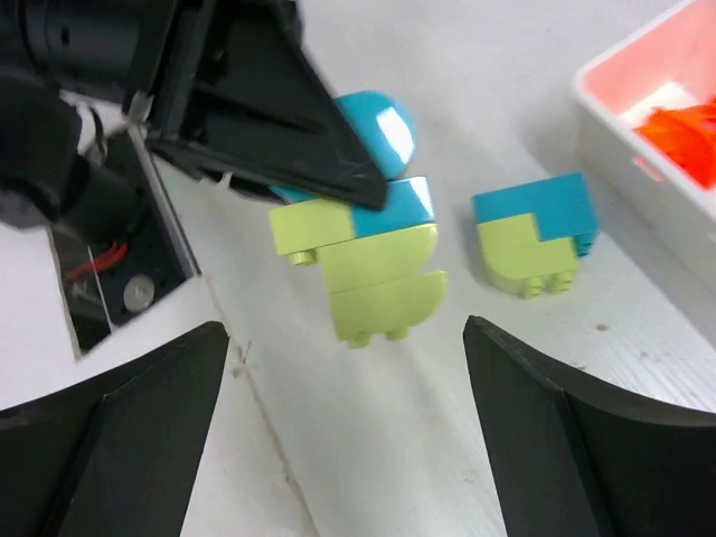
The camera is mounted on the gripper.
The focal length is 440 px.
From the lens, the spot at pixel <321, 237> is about 17.2 centimetres away.
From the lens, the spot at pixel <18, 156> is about 26.6 centimetres away.
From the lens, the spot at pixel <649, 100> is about 28.0 centimetres away.
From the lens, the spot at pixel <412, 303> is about 17.1 centimetres away.
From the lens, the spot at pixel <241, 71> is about 16.5 centimetres away.
